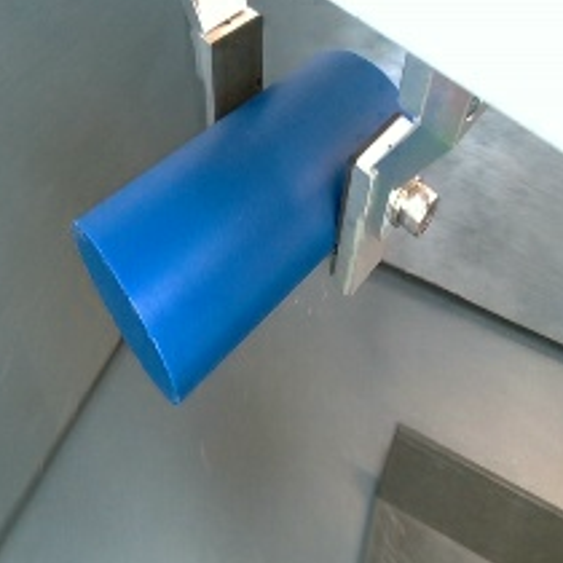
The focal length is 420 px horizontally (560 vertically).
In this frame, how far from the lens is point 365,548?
10.38 inches

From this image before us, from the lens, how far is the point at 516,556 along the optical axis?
26.1cm

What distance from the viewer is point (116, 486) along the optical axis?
0.274m

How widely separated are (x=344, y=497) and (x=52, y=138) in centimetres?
27.7

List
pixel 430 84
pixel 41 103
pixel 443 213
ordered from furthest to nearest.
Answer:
pixel 443 213 > pixel 41 103 > pixel 430 84

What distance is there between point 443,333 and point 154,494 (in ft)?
0.799

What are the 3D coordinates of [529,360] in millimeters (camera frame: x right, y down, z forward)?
(200, 48, 345)

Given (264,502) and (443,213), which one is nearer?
(264,502)

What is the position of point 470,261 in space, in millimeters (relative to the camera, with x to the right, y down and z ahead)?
(156, -12, 353)

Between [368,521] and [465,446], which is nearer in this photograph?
[368,521]

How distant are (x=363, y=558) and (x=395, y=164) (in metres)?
0.211

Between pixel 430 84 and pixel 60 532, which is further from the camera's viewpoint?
pixel 60 532

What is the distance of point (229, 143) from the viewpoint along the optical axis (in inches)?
5.15

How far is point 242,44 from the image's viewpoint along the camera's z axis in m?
0.151

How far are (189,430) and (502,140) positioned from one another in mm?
297

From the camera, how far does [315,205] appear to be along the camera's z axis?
0.134 metres

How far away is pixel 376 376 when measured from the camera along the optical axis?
0.328 metres

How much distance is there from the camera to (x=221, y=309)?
11.6cm

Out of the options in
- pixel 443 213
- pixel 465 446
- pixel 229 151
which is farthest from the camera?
pixel 443 213

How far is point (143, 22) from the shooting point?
1.160 ft

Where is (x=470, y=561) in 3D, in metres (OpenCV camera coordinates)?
(0.118, 0.132, 0.265)

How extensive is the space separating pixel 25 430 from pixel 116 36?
235mm
